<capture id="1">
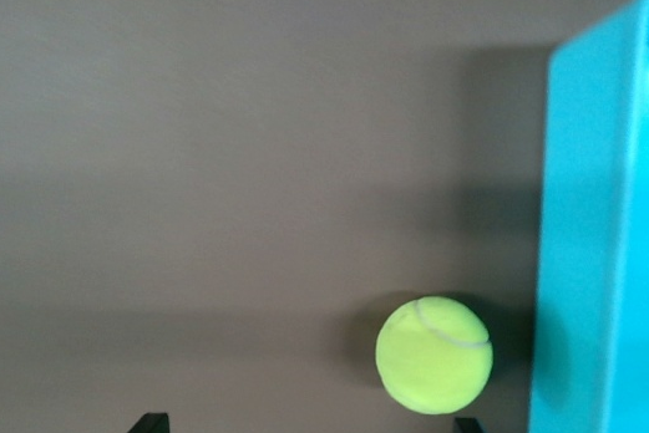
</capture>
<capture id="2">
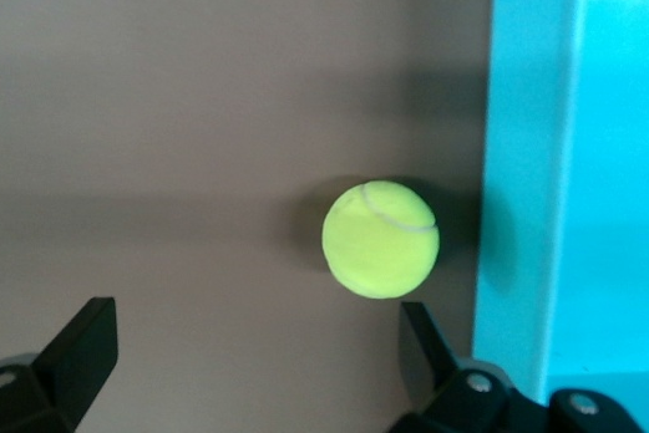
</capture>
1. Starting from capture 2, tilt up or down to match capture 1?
up
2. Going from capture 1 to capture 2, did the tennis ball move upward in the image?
yes
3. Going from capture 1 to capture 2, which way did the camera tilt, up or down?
down
